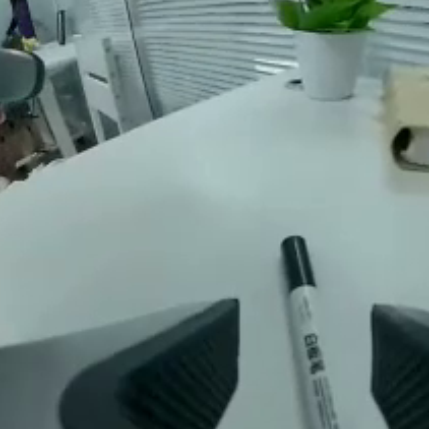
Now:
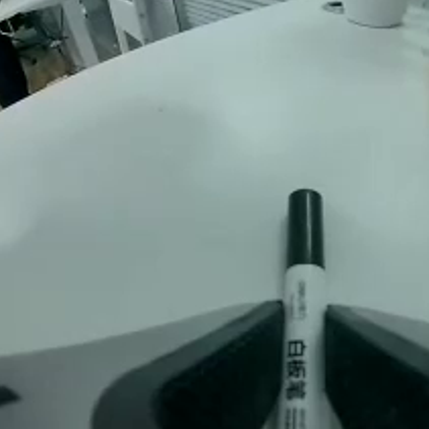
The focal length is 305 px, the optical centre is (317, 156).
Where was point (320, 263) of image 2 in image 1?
[314, 285]
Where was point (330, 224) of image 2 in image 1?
[315, 261]
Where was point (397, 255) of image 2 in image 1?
[363, 275]
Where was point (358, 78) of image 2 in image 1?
[321, 145]
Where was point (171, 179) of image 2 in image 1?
[180, 240]
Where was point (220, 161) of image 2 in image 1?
[218, 222]
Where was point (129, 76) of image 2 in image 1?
[123, 156]
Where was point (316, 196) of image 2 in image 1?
[301, 240]
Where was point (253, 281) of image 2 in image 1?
[257, 306]
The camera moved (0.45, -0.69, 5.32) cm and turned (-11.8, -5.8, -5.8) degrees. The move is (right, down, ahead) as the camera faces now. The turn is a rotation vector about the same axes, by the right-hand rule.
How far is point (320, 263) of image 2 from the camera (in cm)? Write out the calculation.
Same point in image 1: (314, 285)
Lens distortion: too large to triangulate
Estimated depth ≈ 12.7 cm
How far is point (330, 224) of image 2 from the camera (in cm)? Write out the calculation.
Same point in image 1: (315, 261)
Lens distortion: small
Without the rotation = (315, 261) rotated by (11.8, 5.8, 5.8) degrees = (338, 196)
Disparity in y = 196 − 224 = -28 px
Pixels from centre = 196 − 156 = 40 px
Depth = (focal length × move down − pixels from centre × move ahead) / disparity = (305 × (-0.69) − 40 × 5.32) / (-28) = (-210.45 − 212.8) / (-28) = -423.25 / (-28) = 15.1 cm
